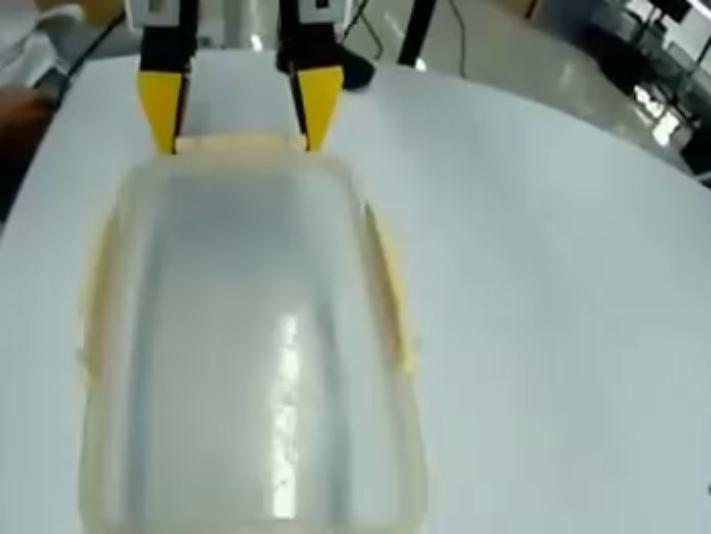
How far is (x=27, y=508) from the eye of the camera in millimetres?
144

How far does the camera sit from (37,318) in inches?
8.11

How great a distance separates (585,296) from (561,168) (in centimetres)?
18.3

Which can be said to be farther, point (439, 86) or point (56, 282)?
point (439, 86)

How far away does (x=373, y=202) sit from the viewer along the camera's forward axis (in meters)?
0.322

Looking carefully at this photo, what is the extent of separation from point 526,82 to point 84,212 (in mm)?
3013

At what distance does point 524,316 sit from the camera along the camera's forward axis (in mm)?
298

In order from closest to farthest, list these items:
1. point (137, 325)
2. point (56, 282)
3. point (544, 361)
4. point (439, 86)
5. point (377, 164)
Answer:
point (137, 325) < point (56, 282) < point (544, 361) < point (377, 164) < point (439, 86)

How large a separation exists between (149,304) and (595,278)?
0.359 metres

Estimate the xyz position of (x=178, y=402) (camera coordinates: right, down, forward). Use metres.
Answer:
(-0.077, 0.058, 0.171)

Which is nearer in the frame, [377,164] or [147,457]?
[147,457]

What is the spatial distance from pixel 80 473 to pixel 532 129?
55.6 cm

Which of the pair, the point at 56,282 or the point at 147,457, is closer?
the point at 147,457

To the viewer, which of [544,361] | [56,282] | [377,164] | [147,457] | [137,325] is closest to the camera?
[147,457]

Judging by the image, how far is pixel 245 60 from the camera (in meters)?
0.426

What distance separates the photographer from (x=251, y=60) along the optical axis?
0.428 metres

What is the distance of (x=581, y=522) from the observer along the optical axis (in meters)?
0.218

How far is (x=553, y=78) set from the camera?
2.897 metres

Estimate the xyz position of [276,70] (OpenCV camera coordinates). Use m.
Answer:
(-0.070, -0.210, 0.419)

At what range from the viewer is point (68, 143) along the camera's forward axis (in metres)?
0.301

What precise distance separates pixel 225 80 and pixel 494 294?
1.026 ft

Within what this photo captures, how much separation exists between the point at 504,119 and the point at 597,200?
13.9 cm

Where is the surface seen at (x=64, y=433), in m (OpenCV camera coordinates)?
(-0.150, 0.082, 0.174)
